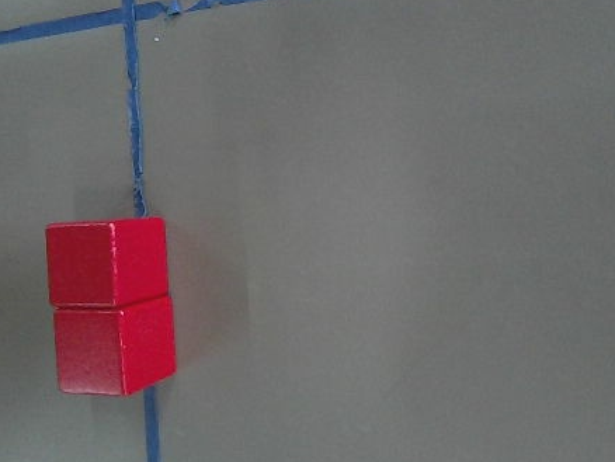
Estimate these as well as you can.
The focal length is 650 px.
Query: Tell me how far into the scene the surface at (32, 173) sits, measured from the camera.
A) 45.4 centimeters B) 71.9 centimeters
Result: A
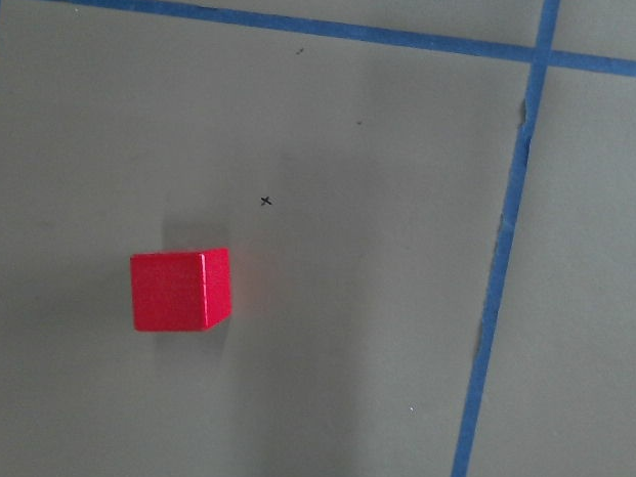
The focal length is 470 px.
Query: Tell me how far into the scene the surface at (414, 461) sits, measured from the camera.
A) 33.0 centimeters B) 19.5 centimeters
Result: A
